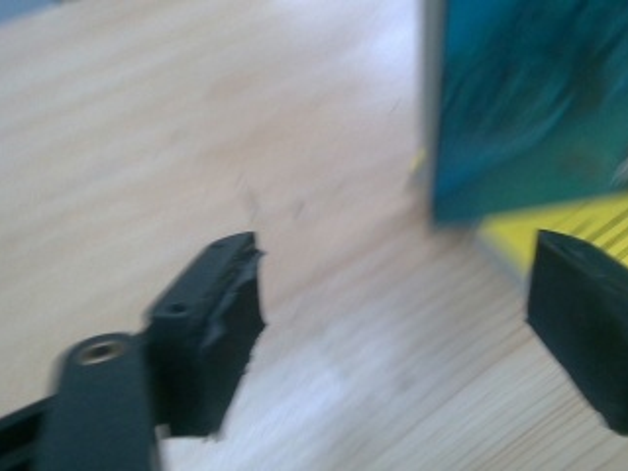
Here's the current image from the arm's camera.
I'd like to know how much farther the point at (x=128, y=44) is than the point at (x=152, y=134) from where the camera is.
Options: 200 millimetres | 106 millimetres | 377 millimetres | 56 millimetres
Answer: 56 millimetres
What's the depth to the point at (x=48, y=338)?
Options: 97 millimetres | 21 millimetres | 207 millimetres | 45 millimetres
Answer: 207 millimetres
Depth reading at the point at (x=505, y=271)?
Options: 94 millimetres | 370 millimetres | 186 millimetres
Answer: 186 millimetres
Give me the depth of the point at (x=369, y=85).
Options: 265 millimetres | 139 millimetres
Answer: 265 millimetres
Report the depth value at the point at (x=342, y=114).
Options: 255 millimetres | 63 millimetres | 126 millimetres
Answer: 255 millimetres
